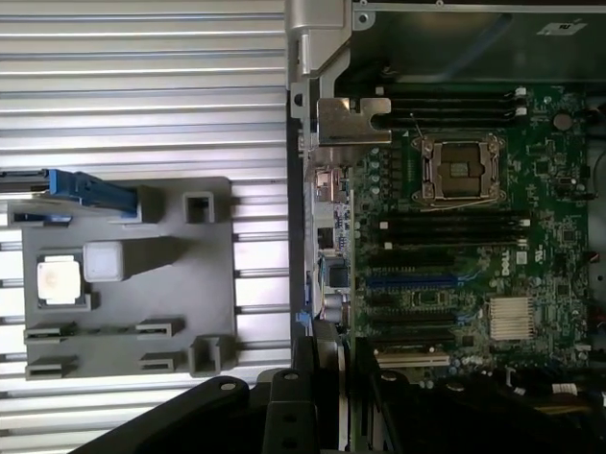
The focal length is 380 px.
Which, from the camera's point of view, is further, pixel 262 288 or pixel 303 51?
pixel 262 288

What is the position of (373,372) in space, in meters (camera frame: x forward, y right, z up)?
(0.118, 0.022, -0.046)

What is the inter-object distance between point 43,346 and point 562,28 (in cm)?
55.6

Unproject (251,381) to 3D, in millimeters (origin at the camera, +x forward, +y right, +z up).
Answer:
(409, -56, -168)

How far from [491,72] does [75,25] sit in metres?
0.435

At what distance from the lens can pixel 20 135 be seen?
0.401 metres

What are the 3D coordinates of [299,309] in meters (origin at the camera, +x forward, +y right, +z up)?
(0.396, -0.004, -0.086)

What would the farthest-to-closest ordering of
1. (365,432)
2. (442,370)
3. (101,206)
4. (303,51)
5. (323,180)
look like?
(442,370), (101,206), (303,51), (323,180), (365,432)

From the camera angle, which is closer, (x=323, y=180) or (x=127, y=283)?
(x=323, y=180)

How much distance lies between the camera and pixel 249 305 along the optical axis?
0.409m

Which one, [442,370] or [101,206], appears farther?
[442,370]

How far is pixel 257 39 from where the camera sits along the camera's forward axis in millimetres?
411

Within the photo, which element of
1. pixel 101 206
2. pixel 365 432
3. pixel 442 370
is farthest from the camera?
pixel 442 370

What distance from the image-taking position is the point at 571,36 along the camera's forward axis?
0.303 meters

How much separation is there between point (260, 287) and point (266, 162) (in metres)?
0.135

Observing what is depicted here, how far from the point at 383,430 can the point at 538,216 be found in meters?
0.392

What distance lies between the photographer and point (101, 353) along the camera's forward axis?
1.301 ft

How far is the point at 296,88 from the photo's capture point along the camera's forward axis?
0.856ft

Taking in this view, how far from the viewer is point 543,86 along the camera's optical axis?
0.401m

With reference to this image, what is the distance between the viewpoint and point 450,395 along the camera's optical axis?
0.103 metres

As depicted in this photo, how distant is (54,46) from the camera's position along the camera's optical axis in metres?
0.404

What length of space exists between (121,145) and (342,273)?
1.107 ft

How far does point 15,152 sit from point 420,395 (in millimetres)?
468
